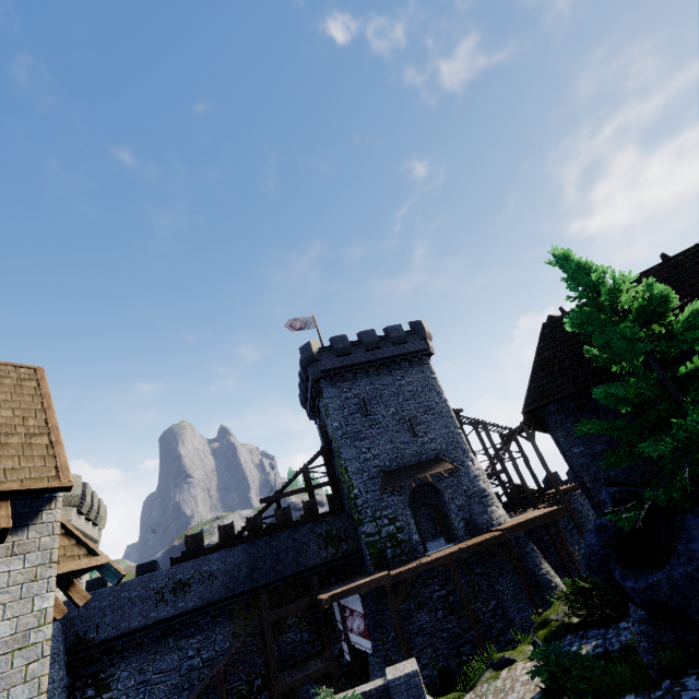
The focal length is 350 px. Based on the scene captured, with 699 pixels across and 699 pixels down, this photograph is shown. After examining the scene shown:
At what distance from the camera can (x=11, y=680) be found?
14.1ft

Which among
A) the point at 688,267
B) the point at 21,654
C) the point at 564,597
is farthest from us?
the point at 564,597

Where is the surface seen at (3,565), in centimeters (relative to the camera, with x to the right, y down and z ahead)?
(-468, 292, 473)

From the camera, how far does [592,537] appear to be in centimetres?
836

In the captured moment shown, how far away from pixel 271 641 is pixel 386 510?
382 inches

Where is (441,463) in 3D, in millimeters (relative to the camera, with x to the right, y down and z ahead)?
(6804, 8414, 25766)

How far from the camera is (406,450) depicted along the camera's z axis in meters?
26.3

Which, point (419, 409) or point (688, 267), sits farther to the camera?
point (419, 409)

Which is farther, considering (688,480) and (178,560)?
(178,560)

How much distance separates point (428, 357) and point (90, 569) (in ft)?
90.3

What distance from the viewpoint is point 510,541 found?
21.5 metres

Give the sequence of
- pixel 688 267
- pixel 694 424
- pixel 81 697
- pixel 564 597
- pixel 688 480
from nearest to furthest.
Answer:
1. pixel 694 424
2. pixel 688 480
3. pixel 688 267
4. pixel 564 597
5. pixel 81 697

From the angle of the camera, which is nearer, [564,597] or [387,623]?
[564,597]

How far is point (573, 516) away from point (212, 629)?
27.2 meters

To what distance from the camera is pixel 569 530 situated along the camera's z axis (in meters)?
27.5

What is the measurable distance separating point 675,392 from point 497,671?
42.8 ft

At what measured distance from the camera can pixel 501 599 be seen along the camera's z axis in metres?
21.6

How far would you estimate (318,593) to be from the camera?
20.2 meters

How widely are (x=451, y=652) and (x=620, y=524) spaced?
1813 centimetres

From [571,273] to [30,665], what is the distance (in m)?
13.6

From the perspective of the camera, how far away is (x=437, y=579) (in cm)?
2194

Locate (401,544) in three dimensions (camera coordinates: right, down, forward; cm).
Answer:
(343, 1289, 2311)

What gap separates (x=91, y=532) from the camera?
1025 inches
